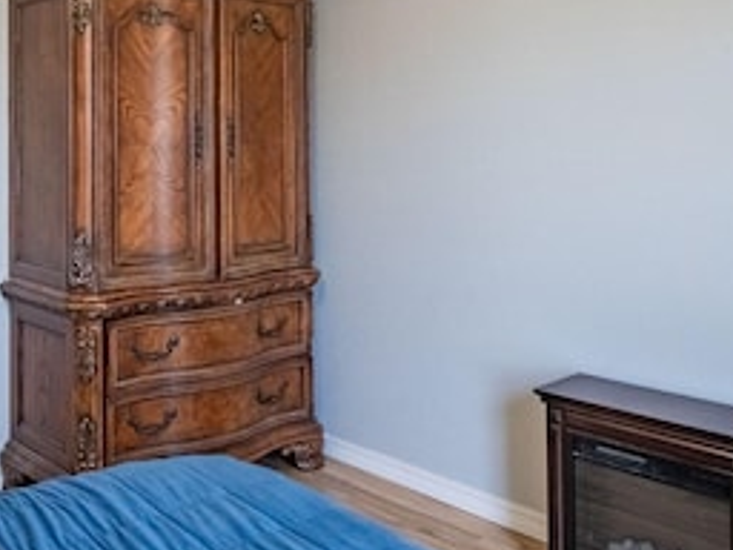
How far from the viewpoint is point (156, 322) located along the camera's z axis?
3236 mm

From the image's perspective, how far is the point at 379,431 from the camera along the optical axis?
3.79m

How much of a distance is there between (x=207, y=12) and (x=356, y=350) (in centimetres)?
147

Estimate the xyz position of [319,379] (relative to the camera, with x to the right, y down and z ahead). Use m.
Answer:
(-0.22, 0.42, 4.00)

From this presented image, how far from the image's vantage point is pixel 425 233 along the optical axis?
3512 millimetres

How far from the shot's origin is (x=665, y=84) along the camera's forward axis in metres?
2.83

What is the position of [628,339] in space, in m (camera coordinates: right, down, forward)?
(0.77, 0.17, 3.01)

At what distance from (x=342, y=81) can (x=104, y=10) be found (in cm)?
108

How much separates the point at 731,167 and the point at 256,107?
1667 millimetres

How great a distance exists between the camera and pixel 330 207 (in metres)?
3.85

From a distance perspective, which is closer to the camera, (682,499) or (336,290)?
(682,499)

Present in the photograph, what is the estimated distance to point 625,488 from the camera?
2.82m

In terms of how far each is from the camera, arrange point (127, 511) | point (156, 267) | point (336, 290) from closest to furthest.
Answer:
point (127, 511) → point (156, 267) → point (336, 290)

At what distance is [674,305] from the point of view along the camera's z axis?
2.90 metres

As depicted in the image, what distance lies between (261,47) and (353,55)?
0.39 metres

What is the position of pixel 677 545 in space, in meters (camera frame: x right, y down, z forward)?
(0.80, 0.70, 2.74)

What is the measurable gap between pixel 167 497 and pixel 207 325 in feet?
5.23

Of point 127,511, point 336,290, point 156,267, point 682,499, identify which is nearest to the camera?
point 127,511

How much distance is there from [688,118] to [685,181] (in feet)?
0.60

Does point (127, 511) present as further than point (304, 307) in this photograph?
No

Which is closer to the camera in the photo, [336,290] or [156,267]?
[156,267]

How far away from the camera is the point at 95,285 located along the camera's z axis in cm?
309

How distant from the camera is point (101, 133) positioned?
10.1 feet
